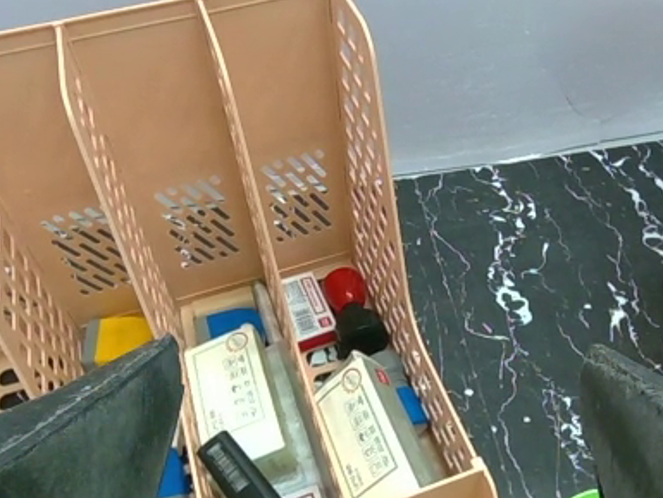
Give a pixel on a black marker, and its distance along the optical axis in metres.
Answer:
(248,483), 0.425 metres

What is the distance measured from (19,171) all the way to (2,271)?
7.0cm

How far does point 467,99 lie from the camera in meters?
0.68

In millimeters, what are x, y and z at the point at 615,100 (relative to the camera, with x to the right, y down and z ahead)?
(303, -158, 702)

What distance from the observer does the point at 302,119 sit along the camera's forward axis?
49.2 cm

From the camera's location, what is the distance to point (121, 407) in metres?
0.12

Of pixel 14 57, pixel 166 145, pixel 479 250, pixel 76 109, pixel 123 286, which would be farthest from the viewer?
pixel 479 250

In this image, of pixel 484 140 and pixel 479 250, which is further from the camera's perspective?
pixel 484 140

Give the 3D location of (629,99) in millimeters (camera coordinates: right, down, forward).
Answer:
(319, -161, 704)

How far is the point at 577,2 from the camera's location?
0.62 meters

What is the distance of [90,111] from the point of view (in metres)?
0.42

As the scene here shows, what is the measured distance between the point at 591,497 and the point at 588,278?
0.32m

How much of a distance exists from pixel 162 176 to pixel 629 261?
1.336 ft

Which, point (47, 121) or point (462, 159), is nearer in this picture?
point (47, 121)

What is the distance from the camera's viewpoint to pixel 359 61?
403 millimetres

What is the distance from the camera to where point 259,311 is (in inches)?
22.53

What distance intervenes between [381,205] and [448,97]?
0.27 m

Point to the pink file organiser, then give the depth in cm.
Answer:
[278, 168], 51.9 cm

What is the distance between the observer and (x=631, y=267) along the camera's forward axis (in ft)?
1.93
